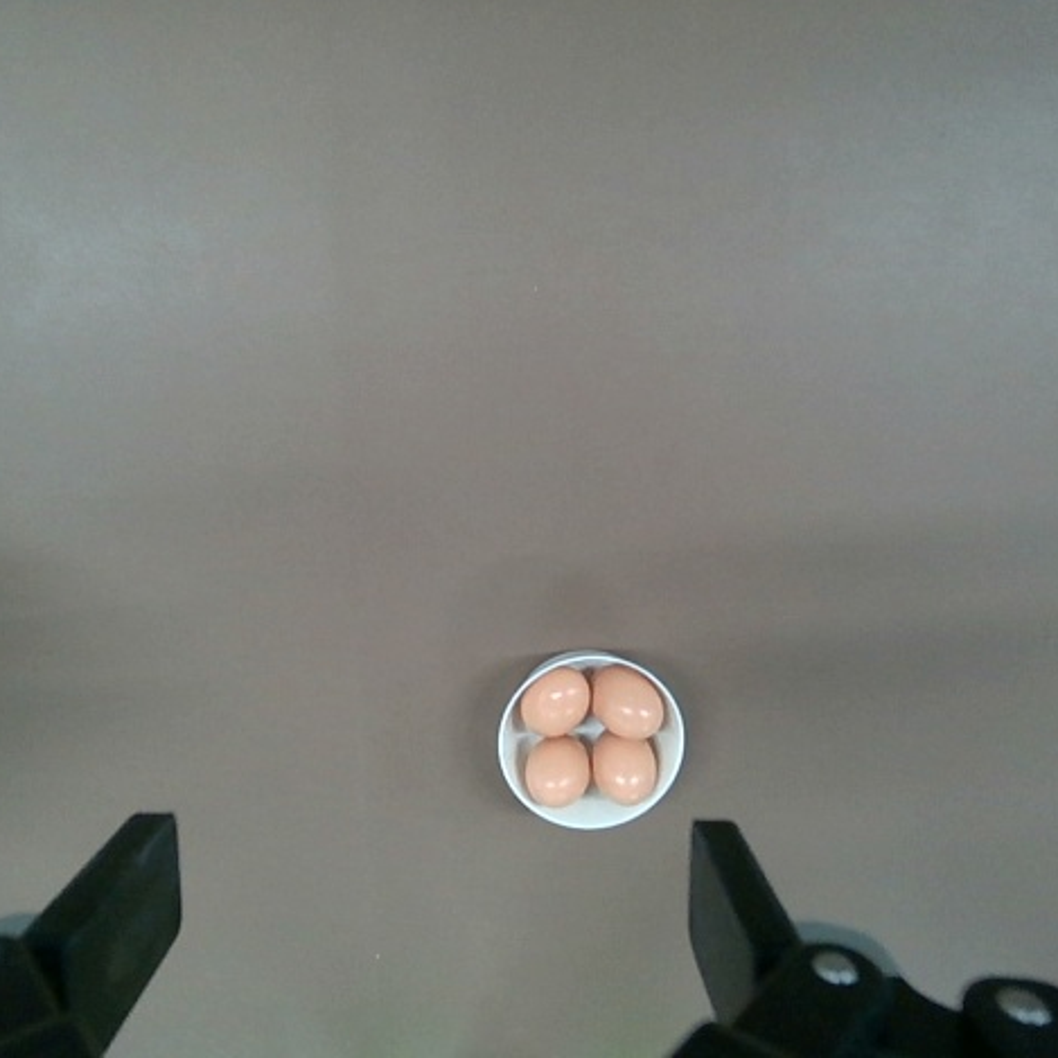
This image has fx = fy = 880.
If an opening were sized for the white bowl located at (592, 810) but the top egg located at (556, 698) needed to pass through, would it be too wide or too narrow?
Too wide
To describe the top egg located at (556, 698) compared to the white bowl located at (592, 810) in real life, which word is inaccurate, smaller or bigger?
Bigger
